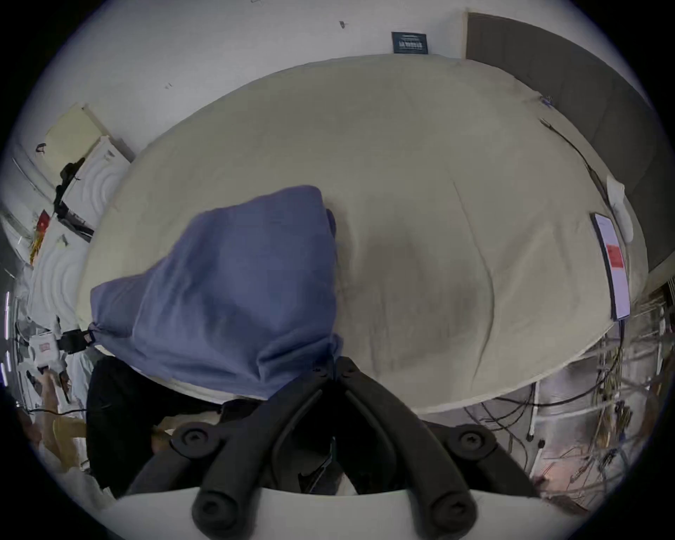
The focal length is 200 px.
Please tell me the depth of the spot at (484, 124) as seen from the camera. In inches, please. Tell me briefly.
Around 8.0 in.
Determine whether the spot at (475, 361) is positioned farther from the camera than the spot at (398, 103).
no
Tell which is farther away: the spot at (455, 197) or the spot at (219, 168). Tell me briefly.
The spot at (219, 168) is farther.
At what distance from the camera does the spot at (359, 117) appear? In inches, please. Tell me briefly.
9.8 in.
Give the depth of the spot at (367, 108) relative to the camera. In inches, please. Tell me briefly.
10.1 in.
